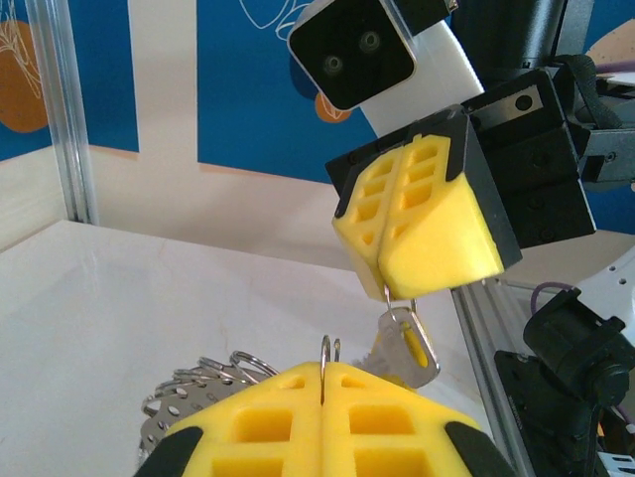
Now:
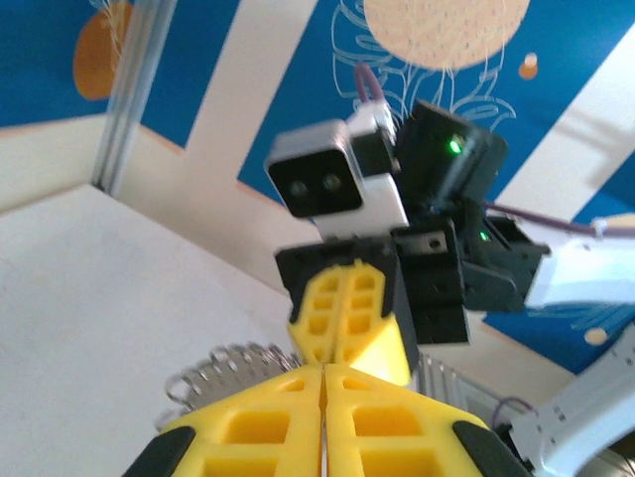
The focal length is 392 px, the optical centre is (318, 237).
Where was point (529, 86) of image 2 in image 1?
out of view
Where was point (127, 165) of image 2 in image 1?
[96, 190]
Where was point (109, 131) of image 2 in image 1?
[63, 162]
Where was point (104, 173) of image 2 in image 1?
[77, 205]
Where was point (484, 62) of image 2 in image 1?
out of view
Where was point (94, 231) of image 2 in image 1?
[72, 257]
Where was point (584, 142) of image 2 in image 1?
out of view
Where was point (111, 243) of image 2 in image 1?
[91, 263]
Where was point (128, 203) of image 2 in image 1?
[112, 227]
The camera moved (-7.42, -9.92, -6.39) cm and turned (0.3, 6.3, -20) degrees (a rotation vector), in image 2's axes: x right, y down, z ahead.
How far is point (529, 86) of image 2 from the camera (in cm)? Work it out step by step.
Same point in image 1: out of view, so can't triangulate
Estimated depth ≈ 59.5 cm
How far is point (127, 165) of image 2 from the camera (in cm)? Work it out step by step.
Same point in image 1: (96, 190)
Lens distortion: small
Corrected for the turn = (96, 190) rotated by (-0.3, -6.3, 20) degrees = (68, 103)
Parallax in y = 103 − 165 = -62 px
Pixels from centre = 103 − 237 = -134 px
Depth = (focal length × move down − pixels from centre × move ahead) / parallax = (392 × (-9.92) − (-134) × (-6.39)) / (-62) = (-3888.64 − 856.26) / (-62) = -4744.9 / (-62) = 76.5 cm
